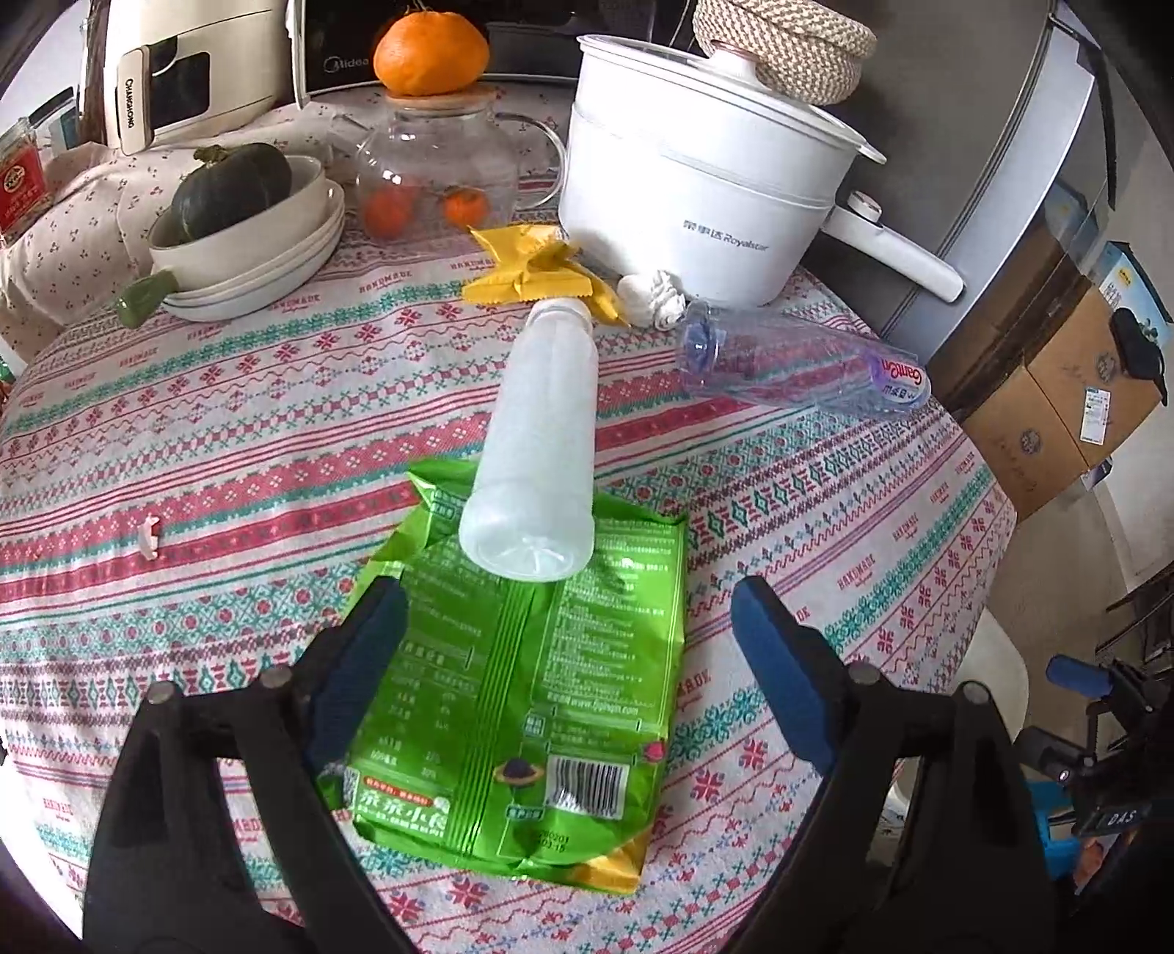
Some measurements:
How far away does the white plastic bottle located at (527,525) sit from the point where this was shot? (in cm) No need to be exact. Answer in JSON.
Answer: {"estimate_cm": 15}
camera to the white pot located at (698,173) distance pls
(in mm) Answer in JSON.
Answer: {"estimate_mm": 228}
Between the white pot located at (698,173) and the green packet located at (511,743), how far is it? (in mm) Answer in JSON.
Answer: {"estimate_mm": 313}
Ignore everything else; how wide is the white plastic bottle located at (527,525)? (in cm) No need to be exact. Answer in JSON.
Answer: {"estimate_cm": 5}
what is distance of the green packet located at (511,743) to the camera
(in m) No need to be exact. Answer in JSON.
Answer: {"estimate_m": 0.15}
